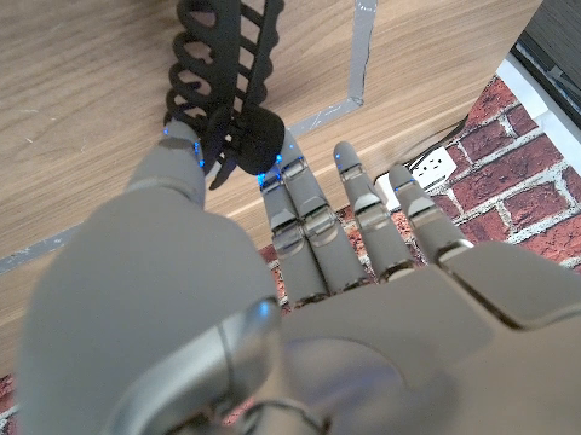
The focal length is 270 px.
distance from the clip seen at 226,92 to the spot at 266,17 is roughly 39 millimeters
The camera is separated from the spot at 310,117 by 268 millimeters.
The segment joining the spot at 408,114 and the spot at 310,117 has a length of 150 millimeters.
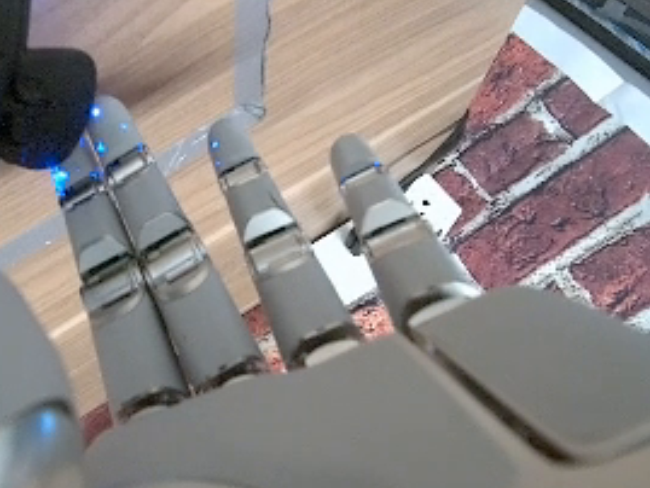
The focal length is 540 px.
distance from the spot at 631,13 to the spot at 402,20 is roughly 1585 millimeters
The camera is separated from the spot at 332,15 by 270 millimeters.
The segment joining the spot at 351,15 and the spot at 332,15 has a length of 14 millimeters.
